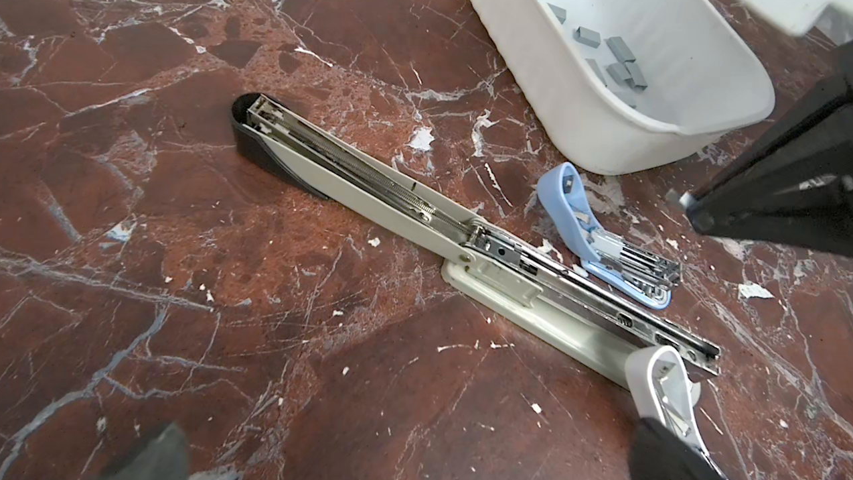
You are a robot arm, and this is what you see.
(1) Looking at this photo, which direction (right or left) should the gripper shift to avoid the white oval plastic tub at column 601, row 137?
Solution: Left.
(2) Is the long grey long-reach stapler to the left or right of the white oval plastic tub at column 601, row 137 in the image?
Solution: Left.
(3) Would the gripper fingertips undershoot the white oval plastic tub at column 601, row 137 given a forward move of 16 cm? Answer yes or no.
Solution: Yes.
